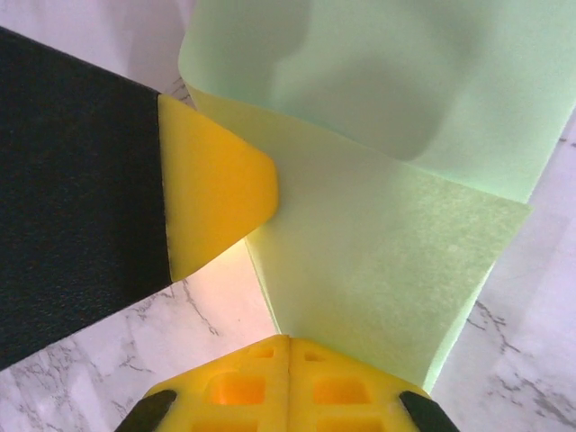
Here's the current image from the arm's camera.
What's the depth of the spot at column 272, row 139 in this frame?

The spot at column 272, row 139 sits about 9.4 cm away.

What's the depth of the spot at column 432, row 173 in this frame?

The spot at column 432, row 173 sits about 7.9 cm away.

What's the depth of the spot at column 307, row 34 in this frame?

The spot at column 307, row 34 sits about 9.1 cm away.

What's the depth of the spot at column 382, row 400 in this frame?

The spot at column 382, row 400 sits about 6.1 cm away.

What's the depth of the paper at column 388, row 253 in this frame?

The paper at column 388, row 253 sits about 8.1 cm away.

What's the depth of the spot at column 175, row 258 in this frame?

The spot at column 175, row 258 sits about 6.7 cm away.

